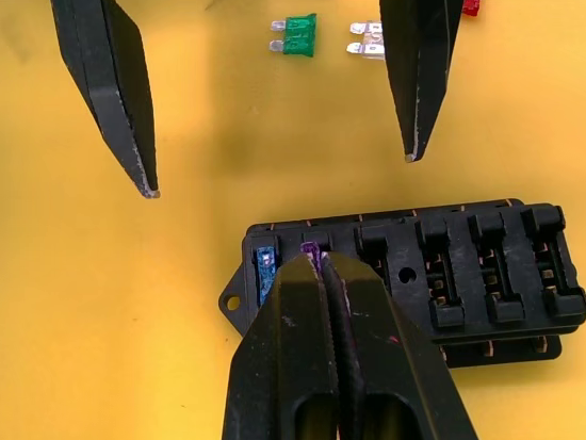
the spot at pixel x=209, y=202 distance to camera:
148 mm
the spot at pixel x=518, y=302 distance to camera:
109 mm
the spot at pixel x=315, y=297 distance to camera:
73 mm
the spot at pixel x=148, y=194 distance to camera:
112 mm
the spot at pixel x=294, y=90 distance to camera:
162 mm
